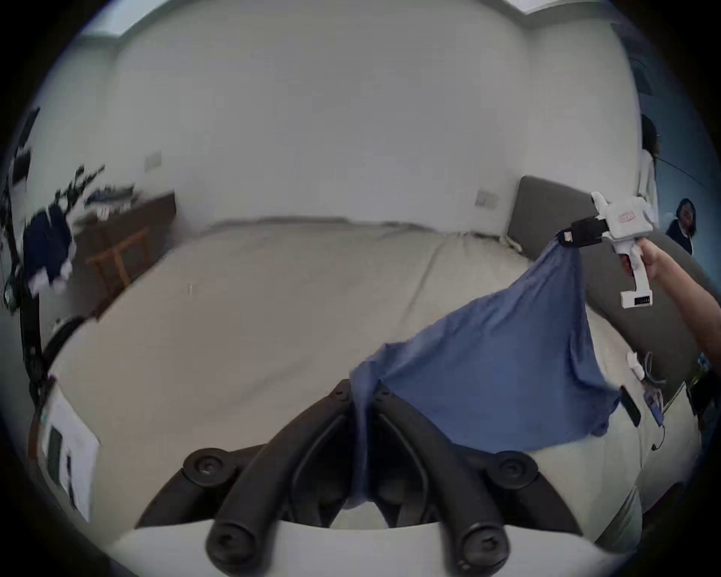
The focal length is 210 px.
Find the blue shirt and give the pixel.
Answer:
(487, 370)

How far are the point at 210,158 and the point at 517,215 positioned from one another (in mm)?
1946

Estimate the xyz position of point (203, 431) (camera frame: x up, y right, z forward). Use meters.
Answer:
(-0.218, -0.242, 0.220)

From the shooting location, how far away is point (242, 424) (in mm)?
250

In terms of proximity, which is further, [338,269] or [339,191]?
[339,191]

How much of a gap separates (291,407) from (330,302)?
283 millimetres

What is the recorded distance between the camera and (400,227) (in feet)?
3.867

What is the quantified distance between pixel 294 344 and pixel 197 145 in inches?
51.24

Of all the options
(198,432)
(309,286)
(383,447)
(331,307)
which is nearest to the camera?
(383,447)

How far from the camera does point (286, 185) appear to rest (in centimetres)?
103.4

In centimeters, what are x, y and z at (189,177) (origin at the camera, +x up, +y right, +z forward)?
(67.3, -103.6, 89.3)

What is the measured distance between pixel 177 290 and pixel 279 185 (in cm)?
79.1

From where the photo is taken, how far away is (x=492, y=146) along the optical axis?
3.139ft

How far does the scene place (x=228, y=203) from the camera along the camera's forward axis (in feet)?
3.391

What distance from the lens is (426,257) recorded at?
0.826 meters

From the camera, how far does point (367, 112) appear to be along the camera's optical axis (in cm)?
85.6

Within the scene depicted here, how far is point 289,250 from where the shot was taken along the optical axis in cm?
77.5

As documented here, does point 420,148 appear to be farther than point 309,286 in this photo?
Yes
